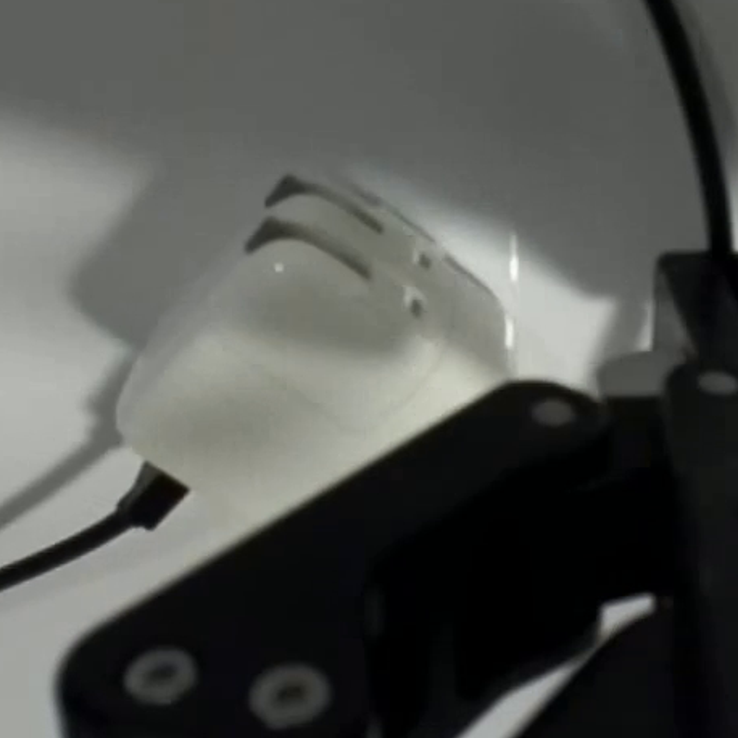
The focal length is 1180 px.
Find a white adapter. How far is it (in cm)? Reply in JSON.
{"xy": [344, 339], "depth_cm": 16.2}
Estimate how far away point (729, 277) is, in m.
0.16
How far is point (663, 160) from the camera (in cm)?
18.5
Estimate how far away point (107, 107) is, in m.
0.18
